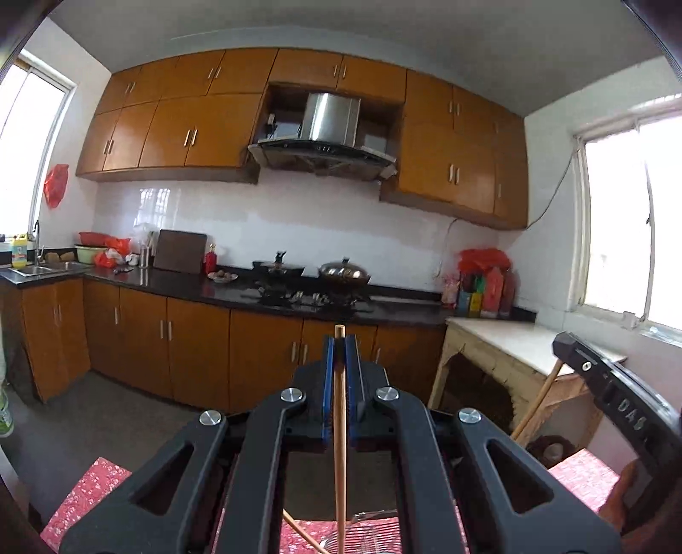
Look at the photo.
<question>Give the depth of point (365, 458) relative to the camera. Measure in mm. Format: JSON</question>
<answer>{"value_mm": 1154}</answer>
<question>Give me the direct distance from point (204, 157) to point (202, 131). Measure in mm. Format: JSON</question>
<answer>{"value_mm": 193}</answer>
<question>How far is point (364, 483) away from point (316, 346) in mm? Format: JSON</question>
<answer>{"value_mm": 748}</answer>
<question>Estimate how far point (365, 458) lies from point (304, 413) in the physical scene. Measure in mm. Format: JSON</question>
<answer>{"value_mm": 1431}</answer>
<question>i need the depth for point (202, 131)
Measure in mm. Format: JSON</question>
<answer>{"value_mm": 1281}</answer>
